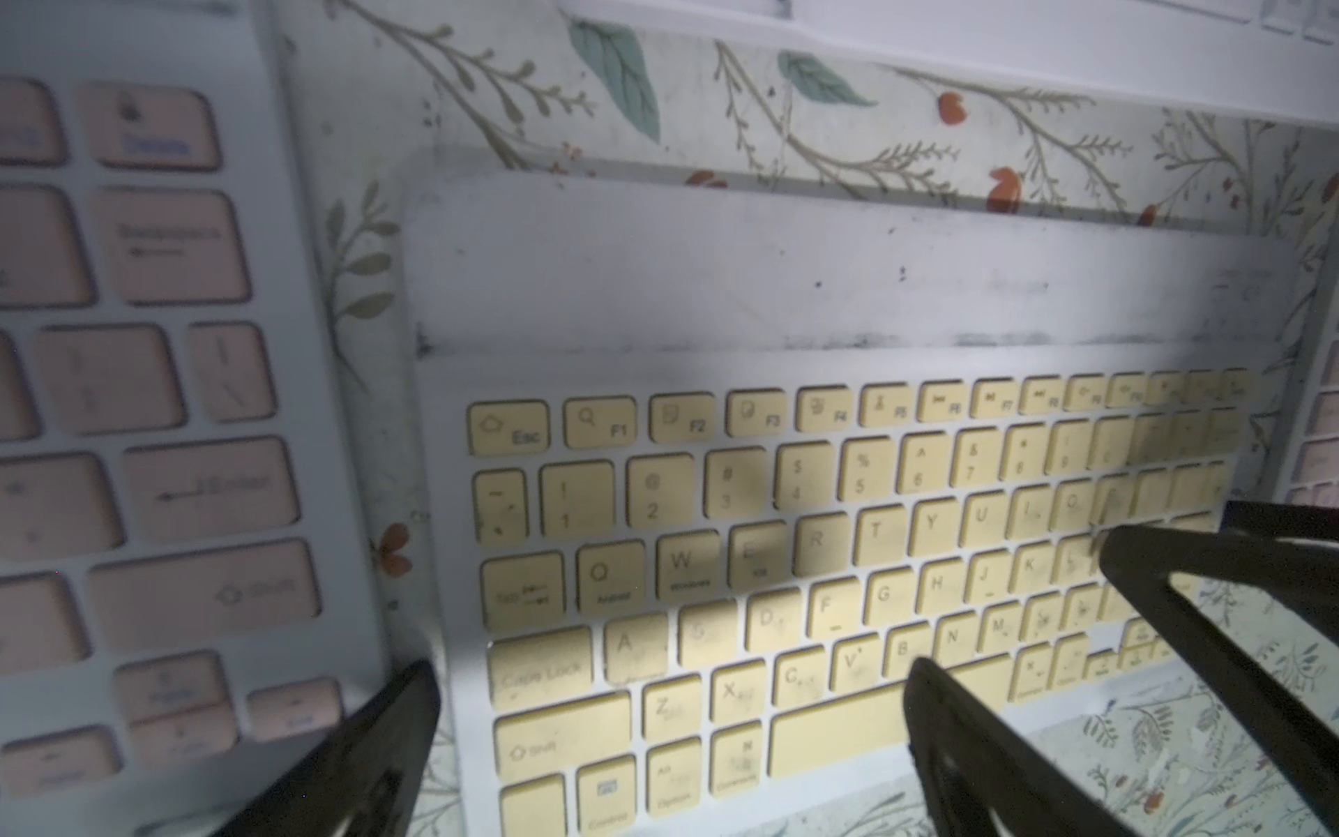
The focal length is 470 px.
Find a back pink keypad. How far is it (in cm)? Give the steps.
Pixel: (155, 559)
Endpoints: (171, 88), (171, 767)
Size in pixels = 767 − 88 = 679 px
Physical size ≈ 10.6 cm
Distance from the camera = focal length × physical size / size in pixels = 470 × 10.6 / 679 = 7.3 cm
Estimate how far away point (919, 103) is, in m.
0.101
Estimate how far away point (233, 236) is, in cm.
7.0
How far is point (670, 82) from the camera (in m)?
0.086
